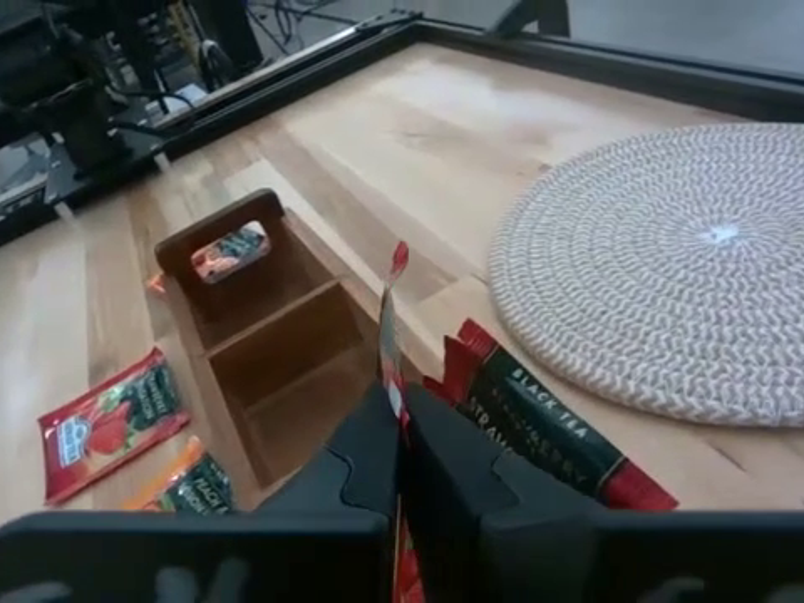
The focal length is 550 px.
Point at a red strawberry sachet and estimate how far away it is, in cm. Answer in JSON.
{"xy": [128, 416], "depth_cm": 27.9}
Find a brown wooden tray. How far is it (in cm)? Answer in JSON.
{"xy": [280, 324], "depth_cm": 23.0}
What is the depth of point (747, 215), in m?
0.24
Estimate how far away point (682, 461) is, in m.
0.18
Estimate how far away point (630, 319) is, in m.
0.22
